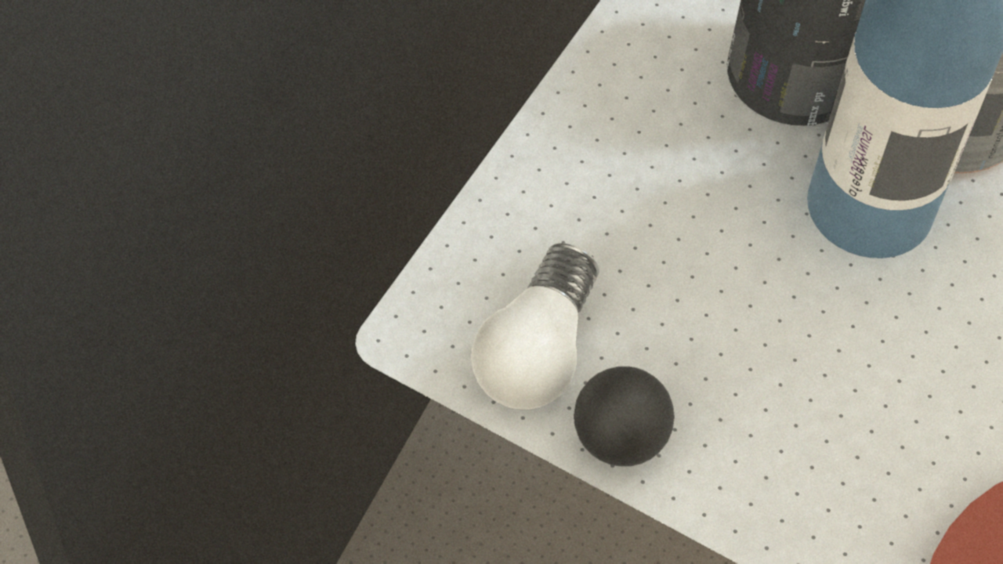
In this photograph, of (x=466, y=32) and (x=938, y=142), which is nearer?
(x=938, y=142)

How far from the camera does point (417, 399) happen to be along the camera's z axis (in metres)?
1.528

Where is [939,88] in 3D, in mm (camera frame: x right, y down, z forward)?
(179, -79, 822)

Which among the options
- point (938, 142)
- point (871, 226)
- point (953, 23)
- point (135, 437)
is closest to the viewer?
point (953, 23)

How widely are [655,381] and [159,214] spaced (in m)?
0.232

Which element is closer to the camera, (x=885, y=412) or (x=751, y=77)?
(x=885, y=412)

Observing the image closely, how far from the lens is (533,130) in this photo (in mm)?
960

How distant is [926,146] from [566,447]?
7.90 inches

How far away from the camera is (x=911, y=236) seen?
0.921 m

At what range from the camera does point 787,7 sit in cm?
89.7

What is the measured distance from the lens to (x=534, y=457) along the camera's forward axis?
1.549 metres

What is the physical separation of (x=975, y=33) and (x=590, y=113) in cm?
22.1

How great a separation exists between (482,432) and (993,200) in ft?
2.215

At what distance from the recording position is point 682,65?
0.985 meters

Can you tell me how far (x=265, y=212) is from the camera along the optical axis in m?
1.023

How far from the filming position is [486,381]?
2.807ft

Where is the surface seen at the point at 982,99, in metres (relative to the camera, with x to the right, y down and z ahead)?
(0.203, -0.077, 0.847)
